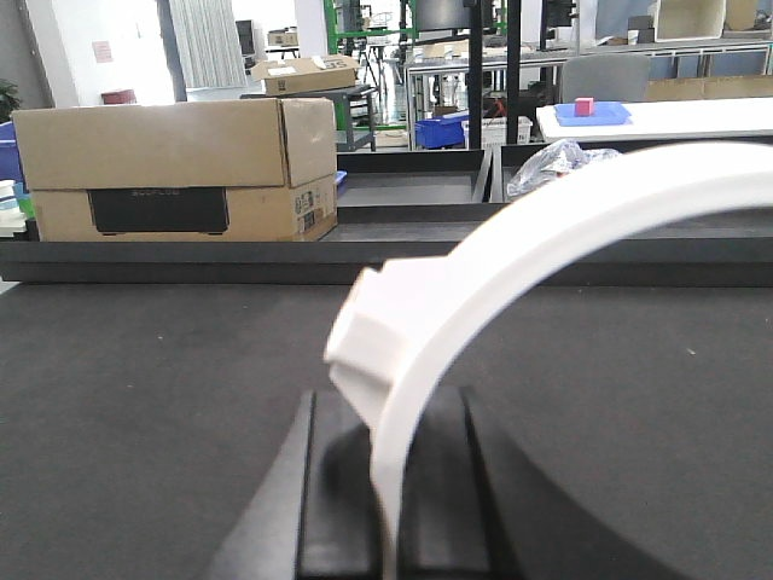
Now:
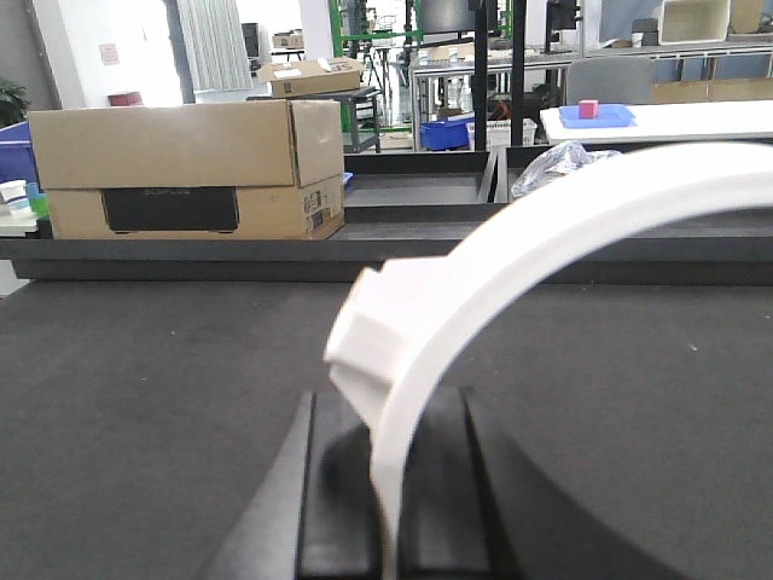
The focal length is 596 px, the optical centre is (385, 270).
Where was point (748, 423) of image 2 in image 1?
[748, 430]
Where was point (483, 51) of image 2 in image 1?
[478, 48]
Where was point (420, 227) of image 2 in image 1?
[414, 228]
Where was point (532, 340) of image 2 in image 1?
[527, 343]
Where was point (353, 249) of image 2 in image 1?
[346, 250]
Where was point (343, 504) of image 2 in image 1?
on the gripper
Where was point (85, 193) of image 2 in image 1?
[71, 194]
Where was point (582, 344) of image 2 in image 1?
[579, 348]
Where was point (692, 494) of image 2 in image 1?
[692, 505]
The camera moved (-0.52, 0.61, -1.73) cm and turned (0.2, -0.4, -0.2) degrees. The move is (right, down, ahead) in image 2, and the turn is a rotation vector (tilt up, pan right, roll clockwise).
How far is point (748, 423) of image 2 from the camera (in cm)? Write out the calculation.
Match in image 1: (748, 430)
Lens distortion: small
Without the rotation = (748, 430) rotated by (-0.2, 0.4, 0.2) degrees = (754, 434)
Parallax in y = 434 − 423 = 11 px
Pixels from centre = 434 − 270 = 164 px
Depth = (focal length × move down − pixels from centre × move ahead) ÷ parallax = (596 × 0.61 − 164 × (-1.73)) ÷ 11 = (363.56 − (-283.72)) ÷ 11 = 647.28 ÷ 11 = 58.8 cm
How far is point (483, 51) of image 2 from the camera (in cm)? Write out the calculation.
Match in image 1: (478, 48)
Lens distortion: small
Without the rotation = (478, 48) rotated by (-0.2, 0.4, 0.2) degrees = (483, 50)
Parallax in y = 50 − 51 = -1 px, too small to triangulate
Depth by eye ≈ 171.8 cm
